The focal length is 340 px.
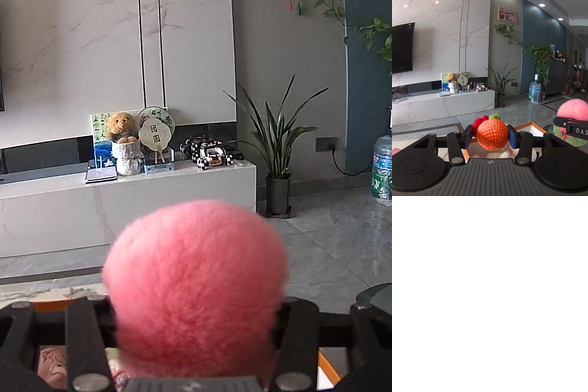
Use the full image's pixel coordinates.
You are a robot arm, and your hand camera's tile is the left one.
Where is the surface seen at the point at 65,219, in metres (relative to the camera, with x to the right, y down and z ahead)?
(-0.588, 0.103, 1.488)

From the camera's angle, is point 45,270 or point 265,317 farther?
point 45,270

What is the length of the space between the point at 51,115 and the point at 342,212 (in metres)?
1.608

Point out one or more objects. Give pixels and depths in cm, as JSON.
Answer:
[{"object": "fluffy pink ball", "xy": [195, 287], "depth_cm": 8.3}]

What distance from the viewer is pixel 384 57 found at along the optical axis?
1.827 metres

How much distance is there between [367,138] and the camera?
2083 mm

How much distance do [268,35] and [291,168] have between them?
80.7 cm

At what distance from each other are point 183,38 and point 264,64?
476 millimetres

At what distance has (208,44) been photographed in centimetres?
165.4

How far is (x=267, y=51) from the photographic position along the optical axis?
1762 mm

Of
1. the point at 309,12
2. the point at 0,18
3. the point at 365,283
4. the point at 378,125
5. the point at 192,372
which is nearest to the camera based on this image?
the point at 192,372

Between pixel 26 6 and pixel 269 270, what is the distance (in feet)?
5.901

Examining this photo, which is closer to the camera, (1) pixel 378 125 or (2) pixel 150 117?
(2) pixel 150 117

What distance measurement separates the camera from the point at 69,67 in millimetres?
1519

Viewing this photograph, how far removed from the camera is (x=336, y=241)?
149.1 centimetres

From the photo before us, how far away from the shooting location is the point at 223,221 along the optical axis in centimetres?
9.9

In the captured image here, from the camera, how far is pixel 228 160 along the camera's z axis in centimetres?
165.7

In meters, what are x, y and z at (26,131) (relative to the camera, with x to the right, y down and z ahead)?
(-0.846, -0.324, 1.558)
